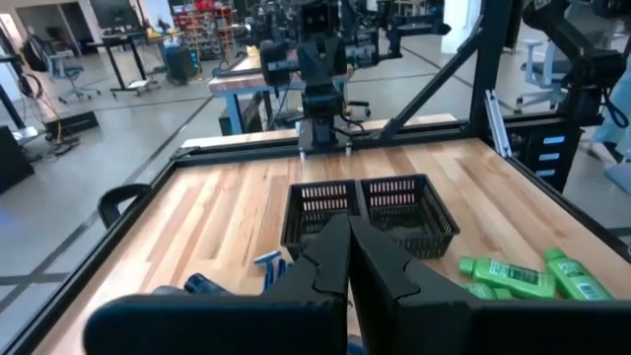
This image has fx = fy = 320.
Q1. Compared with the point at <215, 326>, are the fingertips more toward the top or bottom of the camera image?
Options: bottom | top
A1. top

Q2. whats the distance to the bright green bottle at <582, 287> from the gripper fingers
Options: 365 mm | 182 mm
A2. 365 mm

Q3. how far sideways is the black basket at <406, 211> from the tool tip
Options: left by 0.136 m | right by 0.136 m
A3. right by 0.136 m

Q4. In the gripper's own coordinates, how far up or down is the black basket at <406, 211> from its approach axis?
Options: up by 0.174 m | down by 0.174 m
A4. down by 0.174 m

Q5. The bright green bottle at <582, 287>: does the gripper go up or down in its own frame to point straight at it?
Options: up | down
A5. down

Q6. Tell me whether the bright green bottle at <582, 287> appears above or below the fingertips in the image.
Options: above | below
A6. below

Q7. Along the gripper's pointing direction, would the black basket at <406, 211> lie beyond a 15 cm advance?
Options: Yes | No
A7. Yes

